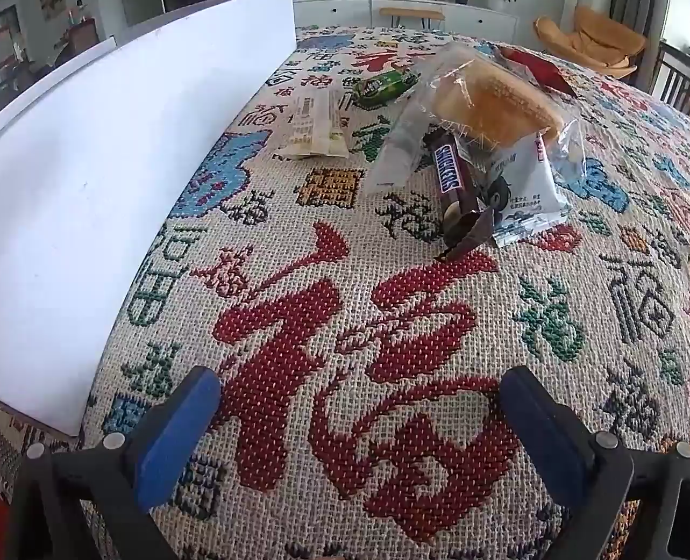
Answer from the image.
Q: Locate the bread with one point. Answer "missing" if you can't see it.
A: (493, 105)
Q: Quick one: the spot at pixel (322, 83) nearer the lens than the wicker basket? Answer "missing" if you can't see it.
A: missing
